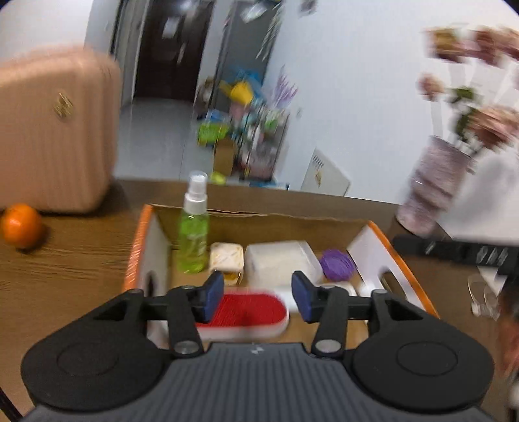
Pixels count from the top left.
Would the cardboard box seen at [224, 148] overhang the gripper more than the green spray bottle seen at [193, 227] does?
yes

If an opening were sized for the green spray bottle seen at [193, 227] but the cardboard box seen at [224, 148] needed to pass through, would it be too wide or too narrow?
too narrow

